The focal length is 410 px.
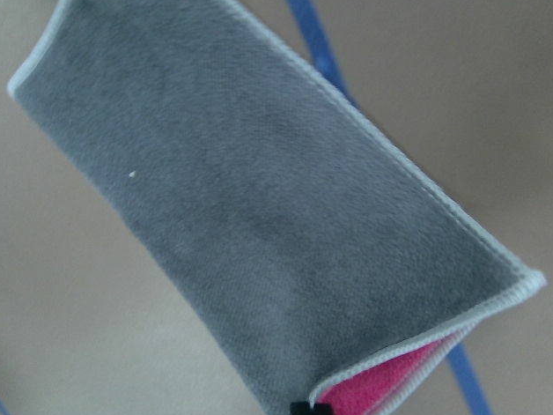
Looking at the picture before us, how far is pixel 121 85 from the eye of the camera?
0.217m

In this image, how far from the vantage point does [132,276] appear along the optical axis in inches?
10.61

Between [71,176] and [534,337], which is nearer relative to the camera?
[534,337]

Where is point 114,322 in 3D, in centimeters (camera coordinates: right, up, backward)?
(-11.7, -8.3, -29.3)

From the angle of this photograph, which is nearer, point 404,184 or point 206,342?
point 404,184

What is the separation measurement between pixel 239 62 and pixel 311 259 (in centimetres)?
10.2

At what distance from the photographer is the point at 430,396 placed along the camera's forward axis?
8.70 inches

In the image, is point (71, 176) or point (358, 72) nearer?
point (358, 72)

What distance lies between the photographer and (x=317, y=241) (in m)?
0.203

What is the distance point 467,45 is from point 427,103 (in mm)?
26

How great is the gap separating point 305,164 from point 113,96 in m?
0.113

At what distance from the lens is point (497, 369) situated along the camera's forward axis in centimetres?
20.5

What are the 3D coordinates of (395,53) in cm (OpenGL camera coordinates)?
(5.1, 6.5, -17.2)

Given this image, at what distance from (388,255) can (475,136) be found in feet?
0.213

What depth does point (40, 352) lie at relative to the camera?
13.21 inches

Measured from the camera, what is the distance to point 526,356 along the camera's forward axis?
0.649ft

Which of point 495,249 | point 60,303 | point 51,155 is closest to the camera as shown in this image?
point 495,249

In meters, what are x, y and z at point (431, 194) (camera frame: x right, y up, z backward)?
(0.070, 0.006, -0.184)

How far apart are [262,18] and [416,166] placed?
3.81 inches

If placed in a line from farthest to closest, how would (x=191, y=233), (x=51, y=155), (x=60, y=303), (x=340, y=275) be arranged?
(x=60, y=303), (x=51, y=155), (x=191, y=233), (x=340, y=275)

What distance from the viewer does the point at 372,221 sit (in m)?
0.192

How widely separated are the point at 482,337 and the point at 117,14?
0.245 metres

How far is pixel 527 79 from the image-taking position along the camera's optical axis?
6.30 inches
